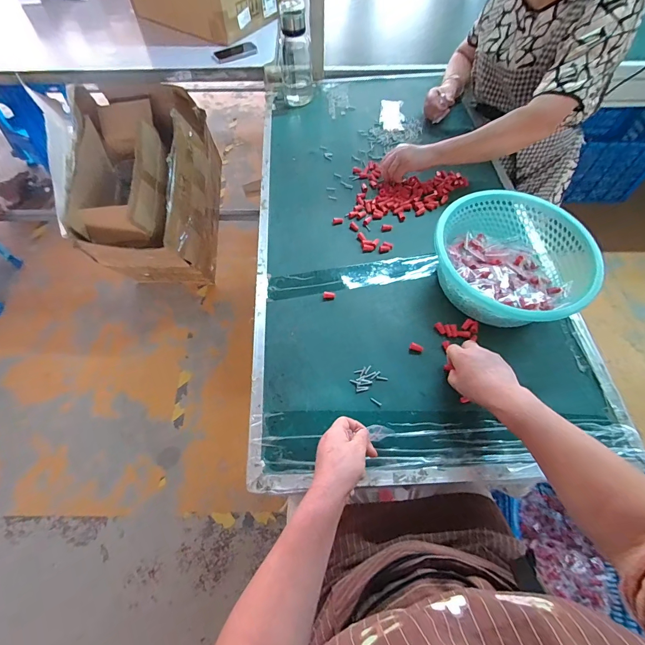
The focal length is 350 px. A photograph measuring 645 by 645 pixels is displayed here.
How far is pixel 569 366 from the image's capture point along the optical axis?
0.62 meters

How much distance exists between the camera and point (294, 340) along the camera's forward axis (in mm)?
646

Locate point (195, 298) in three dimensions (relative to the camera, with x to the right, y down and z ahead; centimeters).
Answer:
(-58.4, -10.6, 158.3)

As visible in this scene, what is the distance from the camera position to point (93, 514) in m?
1.15

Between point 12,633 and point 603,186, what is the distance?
307.9cm

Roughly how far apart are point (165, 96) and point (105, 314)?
37.77 inches

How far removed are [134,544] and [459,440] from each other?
1.14m

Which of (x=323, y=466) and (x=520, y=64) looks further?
(x=520, y=64)

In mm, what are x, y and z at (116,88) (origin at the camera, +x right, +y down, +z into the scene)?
(-778, -881, 1322)

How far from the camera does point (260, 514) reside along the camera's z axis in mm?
1154

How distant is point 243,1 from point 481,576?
1.68m

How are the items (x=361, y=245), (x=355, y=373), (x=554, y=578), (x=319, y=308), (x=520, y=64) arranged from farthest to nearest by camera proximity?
(x=554, y=578) > (x=520, y=64) > (x=361, y=245) > (x=319, y=308) > (x=355, y=373)

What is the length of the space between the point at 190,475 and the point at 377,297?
3.221 ft

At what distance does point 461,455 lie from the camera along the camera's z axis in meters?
0.54

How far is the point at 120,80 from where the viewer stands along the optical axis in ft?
4.30

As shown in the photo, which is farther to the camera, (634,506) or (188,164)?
(188,164)

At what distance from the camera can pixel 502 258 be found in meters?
0.68

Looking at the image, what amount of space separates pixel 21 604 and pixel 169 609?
0.45m

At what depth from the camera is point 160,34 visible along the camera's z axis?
1345 millimetres

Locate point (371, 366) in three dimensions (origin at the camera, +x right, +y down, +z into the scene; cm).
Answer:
(8.6, 7.8, 61.3)

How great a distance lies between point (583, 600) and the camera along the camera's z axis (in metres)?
1.01

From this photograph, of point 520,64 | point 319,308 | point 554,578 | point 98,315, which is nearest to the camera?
point 319,308
